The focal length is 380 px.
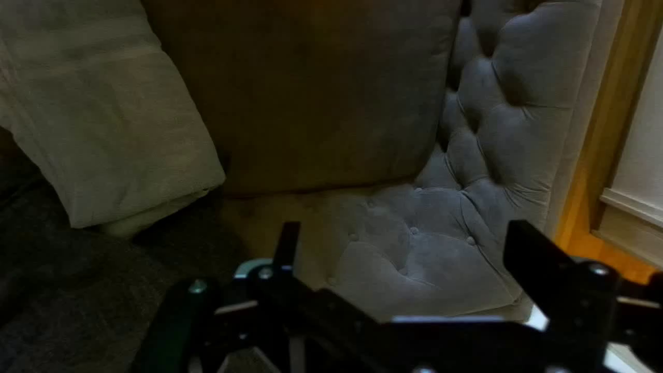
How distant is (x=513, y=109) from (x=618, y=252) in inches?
24.68

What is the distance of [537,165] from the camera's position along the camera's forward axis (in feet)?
2.34

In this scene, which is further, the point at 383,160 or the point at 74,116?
the point at 383,160

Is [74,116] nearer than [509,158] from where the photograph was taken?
Yes

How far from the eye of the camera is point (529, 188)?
0.73m

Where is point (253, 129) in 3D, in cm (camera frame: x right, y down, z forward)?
(-17.1, -12.3, 79.6)

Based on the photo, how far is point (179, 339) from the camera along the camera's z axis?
0.09 meters

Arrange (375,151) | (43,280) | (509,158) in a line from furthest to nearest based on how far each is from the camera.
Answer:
1. (375,151)
2. (509,158)
3. (43,280)

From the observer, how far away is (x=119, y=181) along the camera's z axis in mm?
647

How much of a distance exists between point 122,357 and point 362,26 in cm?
71.4

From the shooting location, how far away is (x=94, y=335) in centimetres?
55.1

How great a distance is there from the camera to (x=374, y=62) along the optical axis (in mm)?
816

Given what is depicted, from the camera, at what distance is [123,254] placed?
62.2 cm

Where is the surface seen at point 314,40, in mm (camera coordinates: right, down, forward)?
(-39, -294, 756)

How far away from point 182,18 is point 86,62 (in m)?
0.17

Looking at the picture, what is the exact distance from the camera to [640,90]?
0.92 m

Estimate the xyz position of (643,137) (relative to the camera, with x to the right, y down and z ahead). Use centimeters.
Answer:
(75.2, -12.4, 92.7)

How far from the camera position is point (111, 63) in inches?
24.13

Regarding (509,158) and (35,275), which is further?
(509,158)

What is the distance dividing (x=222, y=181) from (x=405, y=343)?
0.66 meters

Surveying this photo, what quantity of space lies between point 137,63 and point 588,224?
1176 mm

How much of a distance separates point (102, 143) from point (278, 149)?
0.33 metres

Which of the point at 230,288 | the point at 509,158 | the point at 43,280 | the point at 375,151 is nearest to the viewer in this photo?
the point at 230,288
